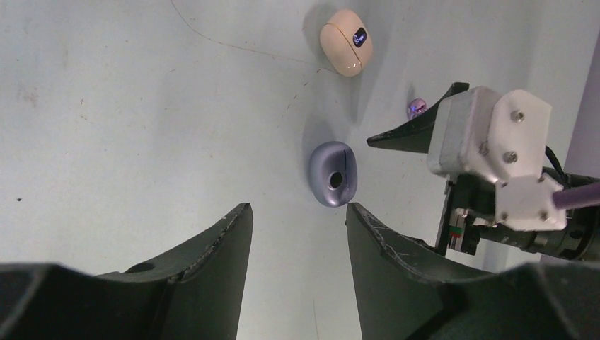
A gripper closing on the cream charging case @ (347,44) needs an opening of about 4.2 centimetres.
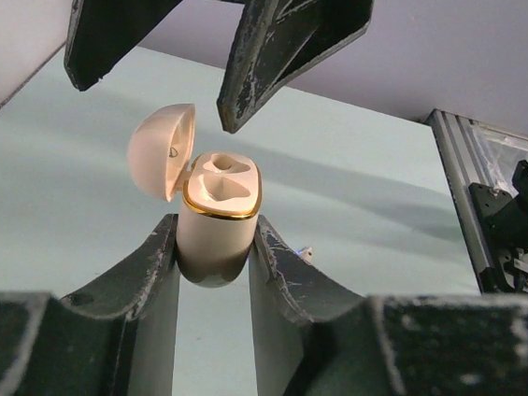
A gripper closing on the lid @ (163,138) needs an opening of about 1.8 centimetres.
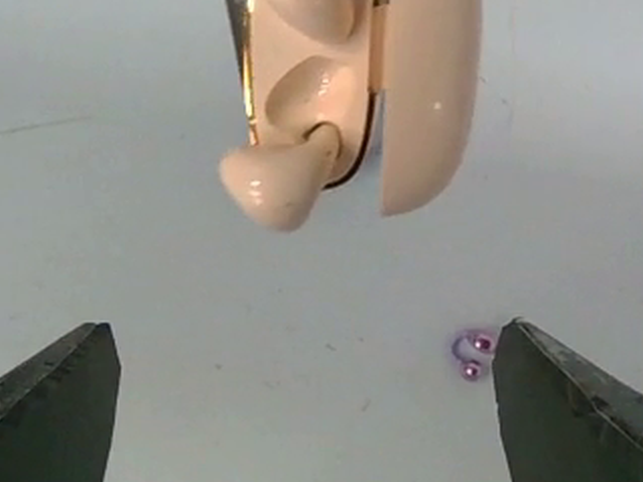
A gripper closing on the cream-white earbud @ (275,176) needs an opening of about 1.7 centimetres.
